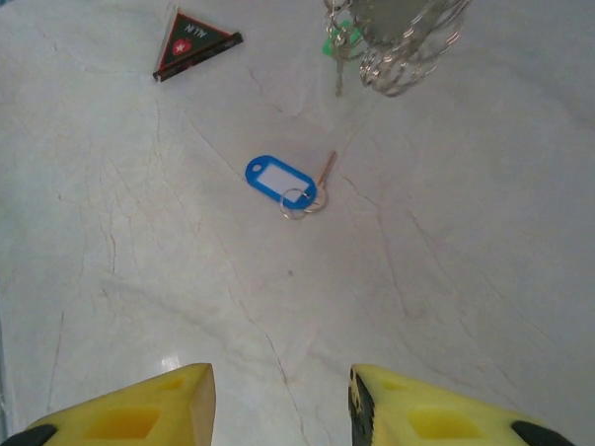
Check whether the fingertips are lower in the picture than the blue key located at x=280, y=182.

yes

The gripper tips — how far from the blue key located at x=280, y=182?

approx. 15.3cm

